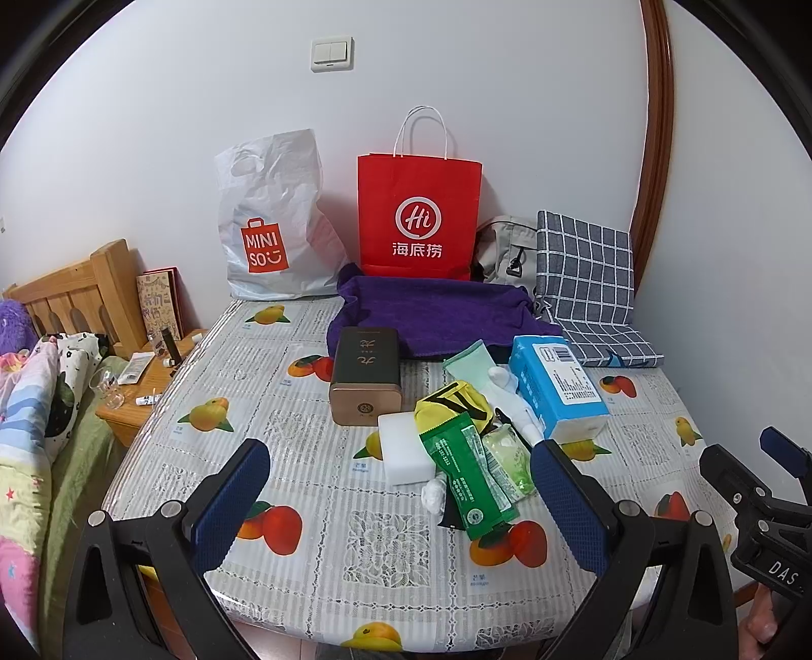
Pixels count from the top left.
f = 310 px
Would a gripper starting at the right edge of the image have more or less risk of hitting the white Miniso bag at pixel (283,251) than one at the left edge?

less

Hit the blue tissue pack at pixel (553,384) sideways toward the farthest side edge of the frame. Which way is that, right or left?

left

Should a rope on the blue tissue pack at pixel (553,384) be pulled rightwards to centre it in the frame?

no

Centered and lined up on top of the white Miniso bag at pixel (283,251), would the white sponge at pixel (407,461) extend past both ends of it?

no

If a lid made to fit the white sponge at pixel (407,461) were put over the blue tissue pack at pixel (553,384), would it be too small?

yes

